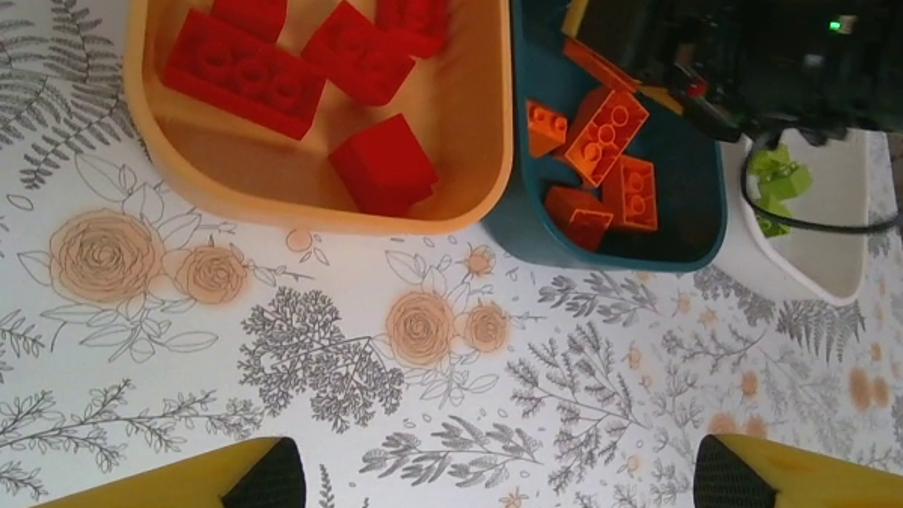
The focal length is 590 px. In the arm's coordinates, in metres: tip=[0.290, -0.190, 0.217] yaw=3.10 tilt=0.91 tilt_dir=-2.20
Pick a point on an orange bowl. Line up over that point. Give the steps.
Orange bowl: pixel (238, 171)
Where the gripper would land: (230, 429)
Gap right in the picture ≈ -0.009 m
Gap up in the picture ≈ 0.117 m
Picture right, in the arm's axes = (cos(yaw), sin(yaw)) = (cos(3.10), sin(3.10)) = (-0.999, 0.042)
Picture up, in the arm's axes = (-sin(yaw), cos(yaw)) = (-0.042, -0.999)
Move = gap right * picture right + gap up * picture up = -0.009 * (-0.999, 0.042) + 0.117 * (-0.042, -0.999) = (0.004, -0.117) m
Goal = tip + move = (0.290, -0.190) + (0.004, -0.117) = (0.294, -0.307) m
Length of the move = sqrt(0.004^2 + (-0.117)^2) = 0.117 m
Lined up already (within 0.02 m)? 0.117 >= 0.02, so no
